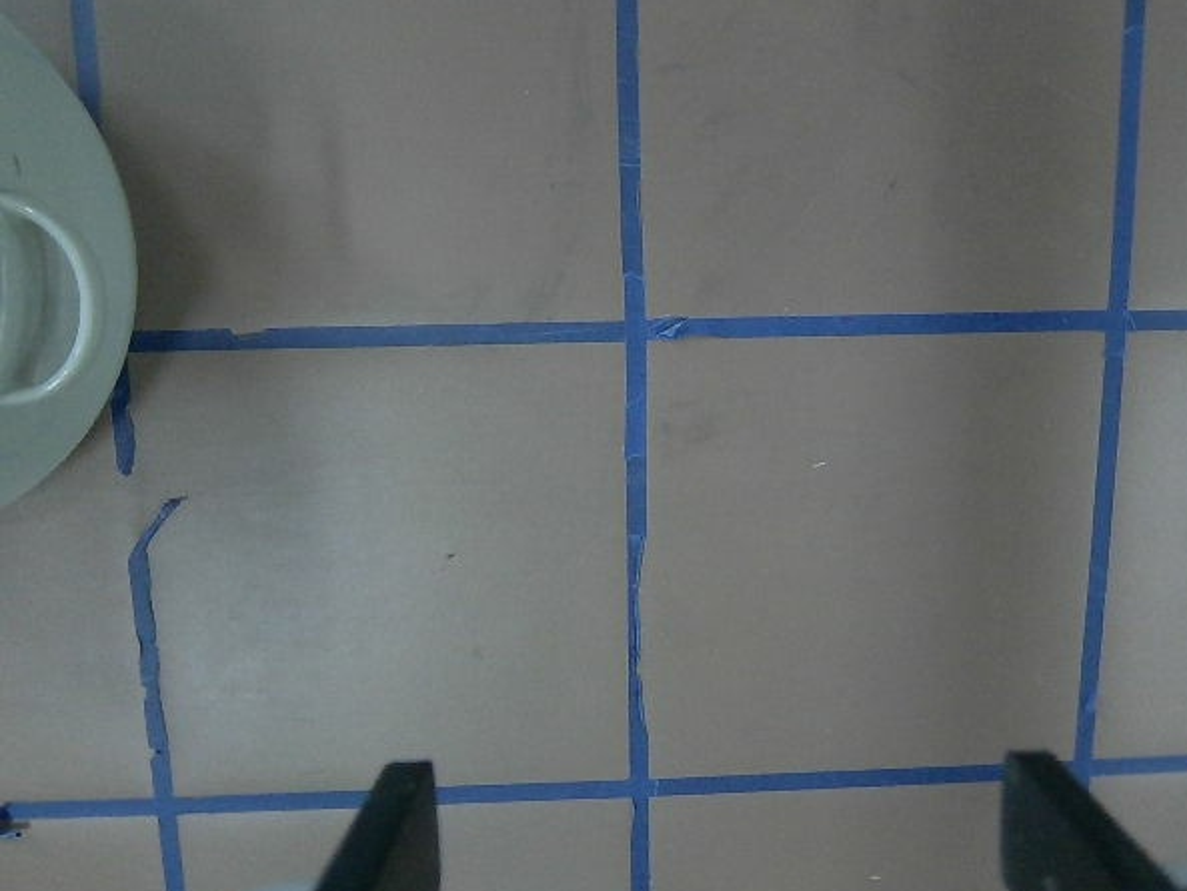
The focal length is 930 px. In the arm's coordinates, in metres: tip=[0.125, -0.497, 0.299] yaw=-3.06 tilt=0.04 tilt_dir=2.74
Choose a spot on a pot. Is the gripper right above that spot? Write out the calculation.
Pot: at (43, 299)
Where the gripper would land: (648, 490)
Offset right in the picture: about -0.221 m
Offset up in the picture: about 0.093 m
Picture right, in the arm's axes = (cos(yaw), sin(yaw)) = (cos(-3.06), sin(-3.06)) = (-0.997, -0.082)
Picture up, in the arm's axes = (-sin(yaw), cos(yaw)) = (0.082, -0.997)
Move = offset right * picture right + offset up * picture up = -0.221 * (-0.997, -0.082) + 0.093 * (0.082, -0.997) = (0.228, -0.075) m
New position = tip + move = (0.125, -0.497) + (0.228, -0.075) = (0.353, -0.572) m
Length of the move = sqrt(0.228^2 + (-0.075)^2) = 0.240 m
Lined up (within 0.02 m)? 0.240 >= 0.02, so no
